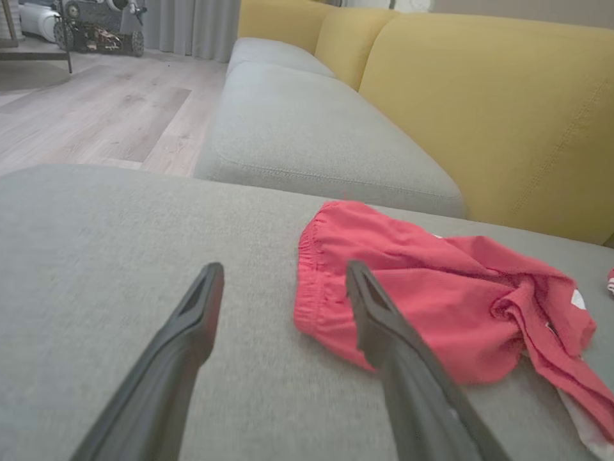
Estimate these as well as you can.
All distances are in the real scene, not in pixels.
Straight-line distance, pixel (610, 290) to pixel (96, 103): 199.4 centimeters.
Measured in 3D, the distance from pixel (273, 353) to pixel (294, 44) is 277.2 centimeters.
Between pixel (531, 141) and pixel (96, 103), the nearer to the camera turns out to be pixel (531, 141).
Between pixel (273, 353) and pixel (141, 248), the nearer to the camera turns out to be pixel (273, 353).
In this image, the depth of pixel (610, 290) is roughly 37.8 centimeters.
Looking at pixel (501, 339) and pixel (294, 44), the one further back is pixel (294, 44).
